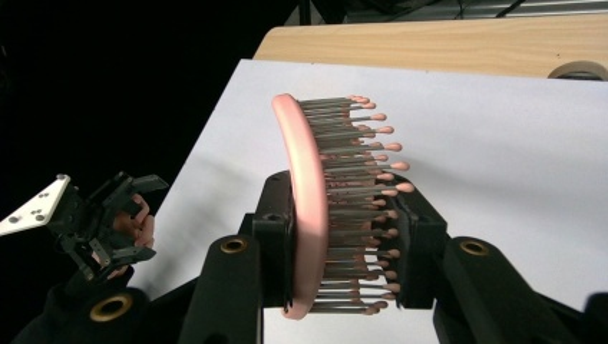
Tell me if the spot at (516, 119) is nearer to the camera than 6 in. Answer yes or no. no
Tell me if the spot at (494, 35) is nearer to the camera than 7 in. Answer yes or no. no
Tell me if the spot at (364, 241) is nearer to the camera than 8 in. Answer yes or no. yes
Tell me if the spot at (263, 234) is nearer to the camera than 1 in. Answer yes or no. no
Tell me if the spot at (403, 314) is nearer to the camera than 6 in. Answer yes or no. no
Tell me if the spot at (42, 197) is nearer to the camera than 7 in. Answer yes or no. no
